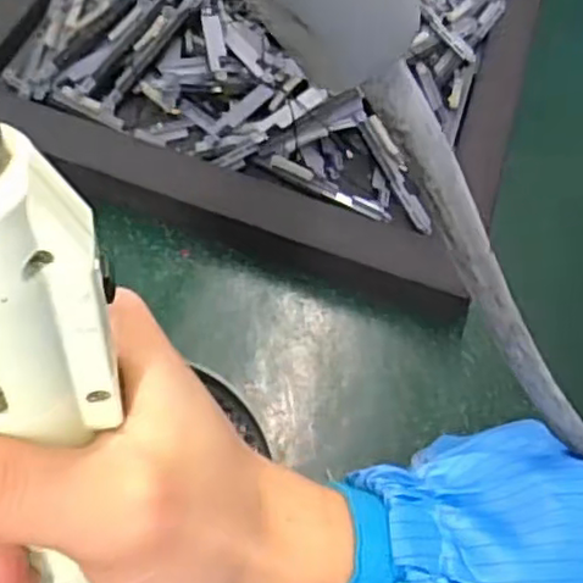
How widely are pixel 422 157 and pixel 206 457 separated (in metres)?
0.090

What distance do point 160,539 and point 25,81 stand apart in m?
0.285

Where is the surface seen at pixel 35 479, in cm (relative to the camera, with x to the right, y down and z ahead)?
(-4.7, 3.5, 14.9)

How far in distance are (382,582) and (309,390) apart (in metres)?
0.131

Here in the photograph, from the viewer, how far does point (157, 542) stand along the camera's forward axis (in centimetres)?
16.1

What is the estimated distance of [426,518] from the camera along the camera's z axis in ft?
0.711

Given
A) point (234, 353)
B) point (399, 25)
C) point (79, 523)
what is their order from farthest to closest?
point (234, 353), point (79, 523), point (399, 25)

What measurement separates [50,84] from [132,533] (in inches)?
10.94

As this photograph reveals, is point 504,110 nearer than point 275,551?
No

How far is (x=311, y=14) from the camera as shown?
0.100 m

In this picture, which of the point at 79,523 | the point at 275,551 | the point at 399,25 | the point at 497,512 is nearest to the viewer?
the point at 399,25

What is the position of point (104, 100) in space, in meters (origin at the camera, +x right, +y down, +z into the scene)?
(-0.091, -0.093, 0.377)

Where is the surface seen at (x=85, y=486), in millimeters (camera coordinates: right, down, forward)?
(-39, 37, 153)

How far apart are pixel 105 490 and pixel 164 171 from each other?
0.759 ft

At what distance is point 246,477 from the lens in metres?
0.194

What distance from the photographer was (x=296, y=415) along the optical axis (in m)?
0.323

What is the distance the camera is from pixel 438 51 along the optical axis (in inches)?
15.68

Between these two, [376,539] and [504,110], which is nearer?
[376,539]

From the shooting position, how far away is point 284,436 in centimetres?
31.6

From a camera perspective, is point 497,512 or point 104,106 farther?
point 104,106

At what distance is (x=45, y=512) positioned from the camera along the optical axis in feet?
0.490

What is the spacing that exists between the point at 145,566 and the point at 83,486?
0.078 feet

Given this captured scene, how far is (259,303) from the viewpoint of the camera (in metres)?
0.355
